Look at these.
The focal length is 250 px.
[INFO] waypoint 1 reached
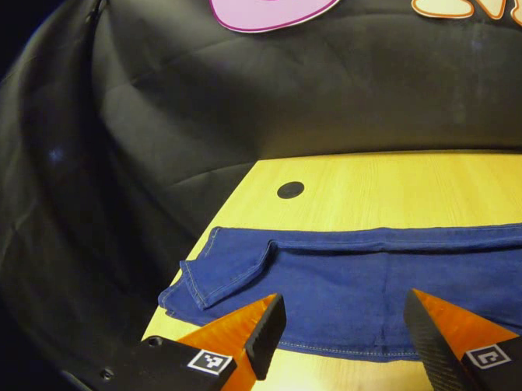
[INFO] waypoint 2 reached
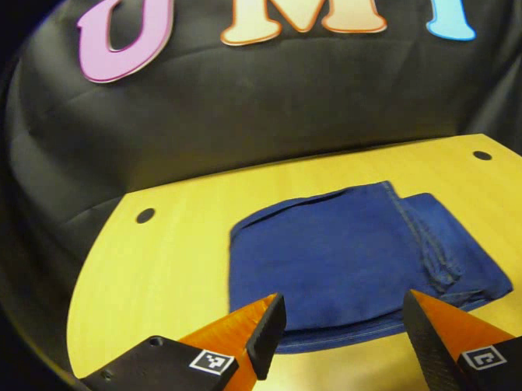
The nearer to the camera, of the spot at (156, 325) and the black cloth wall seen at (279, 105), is the spot at (156, 325).
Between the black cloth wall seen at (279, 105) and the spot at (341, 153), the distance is 204 mm.
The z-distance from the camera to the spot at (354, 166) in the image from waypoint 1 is 472 mm.
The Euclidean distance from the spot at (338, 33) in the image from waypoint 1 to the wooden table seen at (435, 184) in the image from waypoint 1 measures 343 mm.
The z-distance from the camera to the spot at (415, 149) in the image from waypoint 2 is 519 mm.
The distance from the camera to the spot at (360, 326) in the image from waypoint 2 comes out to 215 mm.
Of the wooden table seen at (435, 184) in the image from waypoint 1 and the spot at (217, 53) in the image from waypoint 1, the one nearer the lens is the wooden table seen at (435, 184) in the image from waypoint 1.
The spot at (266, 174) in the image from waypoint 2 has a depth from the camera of 570 mm.
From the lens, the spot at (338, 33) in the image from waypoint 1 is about 318 mm away.
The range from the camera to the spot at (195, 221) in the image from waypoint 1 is 773 mm.
